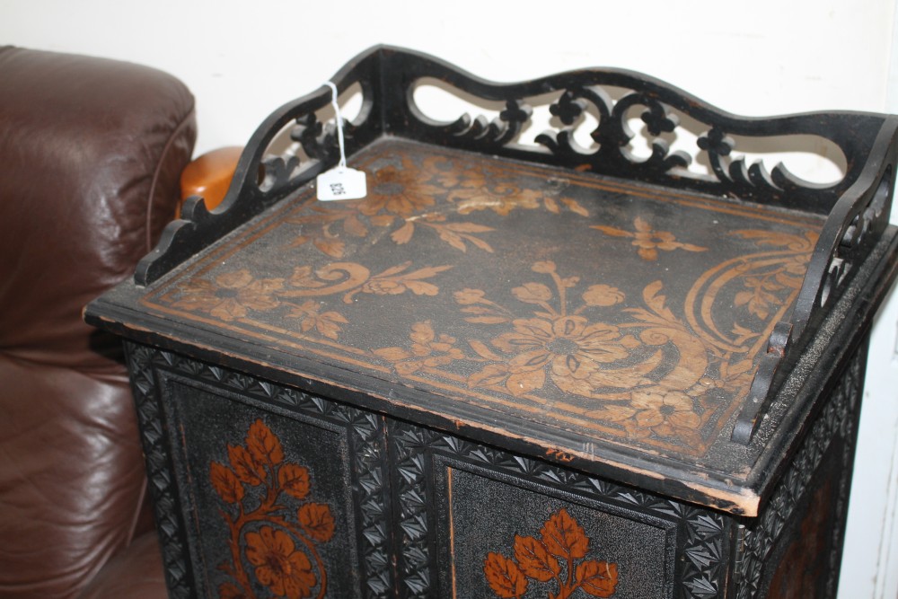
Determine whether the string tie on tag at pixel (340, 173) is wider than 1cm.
yes

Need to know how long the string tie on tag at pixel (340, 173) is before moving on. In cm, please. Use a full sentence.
The overall length of the string tie on tag at pixel (340, 173) works out to 9.0cm.

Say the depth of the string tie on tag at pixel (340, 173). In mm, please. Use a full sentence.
In camera coordinates, the string tie on tag at pixel (340, 173) has a depth of 1269mm.

